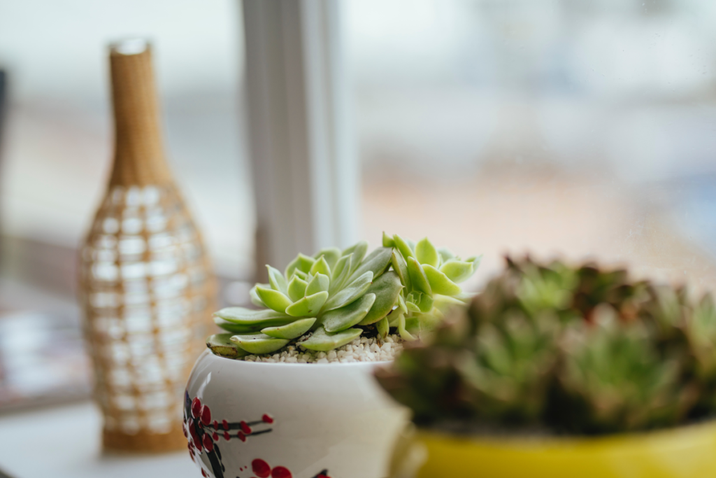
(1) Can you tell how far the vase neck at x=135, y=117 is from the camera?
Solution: 25.4 inches.
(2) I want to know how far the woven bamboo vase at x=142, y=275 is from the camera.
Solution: 25.3 inches.
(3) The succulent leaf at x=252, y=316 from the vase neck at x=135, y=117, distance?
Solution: 10.1 inches.
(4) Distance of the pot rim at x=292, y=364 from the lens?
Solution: 15.6 inches.
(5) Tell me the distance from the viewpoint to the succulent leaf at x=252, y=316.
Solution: 16.9 inches.
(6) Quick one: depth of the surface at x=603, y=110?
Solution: 23.8 inches.
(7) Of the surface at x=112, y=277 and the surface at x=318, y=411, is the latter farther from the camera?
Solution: No.
